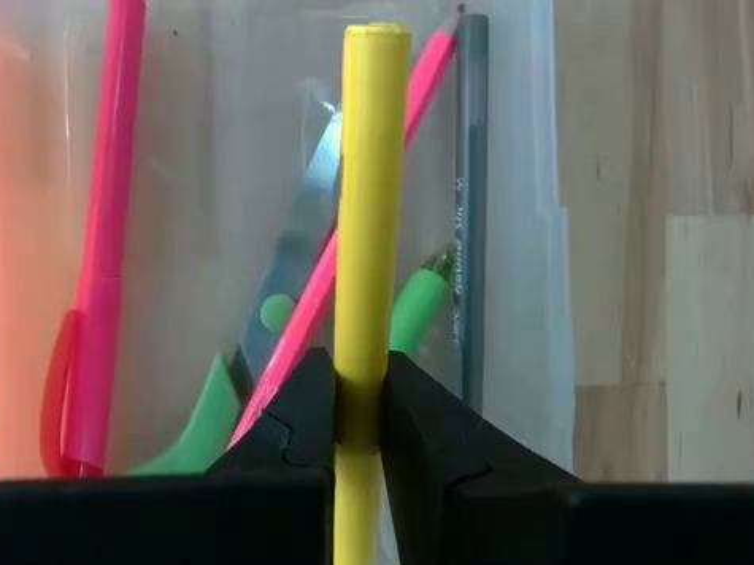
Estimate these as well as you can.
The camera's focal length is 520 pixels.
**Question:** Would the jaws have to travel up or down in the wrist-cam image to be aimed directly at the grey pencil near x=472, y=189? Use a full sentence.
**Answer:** As shown by the wrist cam, the gripper reaches the grey pencil near x=472, y=189 in aim by moving up.

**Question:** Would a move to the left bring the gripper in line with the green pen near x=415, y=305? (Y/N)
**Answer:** N.

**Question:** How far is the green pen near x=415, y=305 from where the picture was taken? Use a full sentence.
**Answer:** The camera sees the green pen near x=415, y=305 at a depth of 5.3in.

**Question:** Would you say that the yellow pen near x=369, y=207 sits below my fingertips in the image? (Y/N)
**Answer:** N.

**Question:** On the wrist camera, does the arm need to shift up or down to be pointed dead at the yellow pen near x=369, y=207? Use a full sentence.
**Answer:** From the wrist cam's viewpoint, getting the tool on the yellow pen near x=369, y=207 means going up.

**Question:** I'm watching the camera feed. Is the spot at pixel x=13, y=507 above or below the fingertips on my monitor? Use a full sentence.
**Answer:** The spot at pixel x=13, y=507 appears below the fingertips in the image.

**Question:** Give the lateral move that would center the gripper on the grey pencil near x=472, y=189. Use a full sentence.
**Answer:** The horizontal offset in the image from the tool tip to the grey pencil near x=472, y=189 is 1.2in right.

